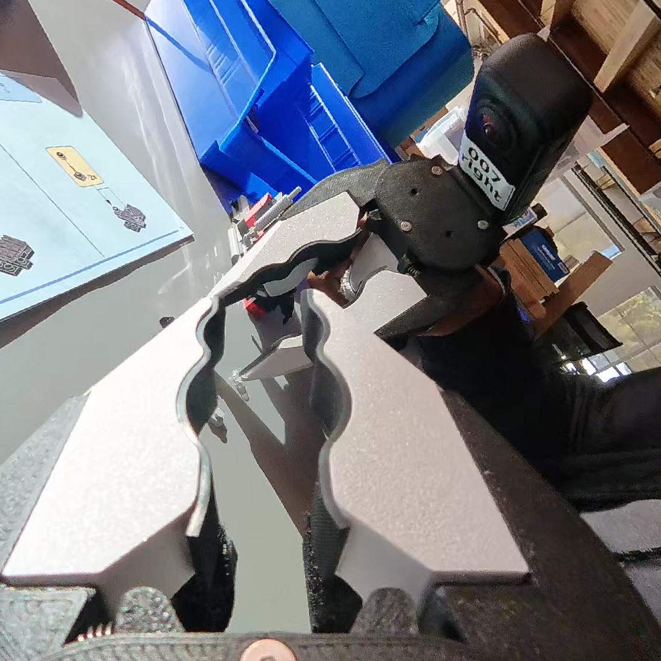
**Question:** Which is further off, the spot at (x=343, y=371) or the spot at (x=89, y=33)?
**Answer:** the spot at (x=89, y=33)

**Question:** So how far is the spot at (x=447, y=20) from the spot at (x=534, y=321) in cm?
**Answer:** about 140.5 cm

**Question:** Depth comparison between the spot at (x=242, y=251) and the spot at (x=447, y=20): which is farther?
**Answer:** the spot at (x=447, y=20)

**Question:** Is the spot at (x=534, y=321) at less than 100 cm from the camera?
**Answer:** no

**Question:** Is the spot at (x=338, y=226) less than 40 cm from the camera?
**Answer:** yes

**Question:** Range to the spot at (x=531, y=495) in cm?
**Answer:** about 7.8 cm

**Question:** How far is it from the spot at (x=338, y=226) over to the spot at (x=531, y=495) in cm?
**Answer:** about 19.9 cm

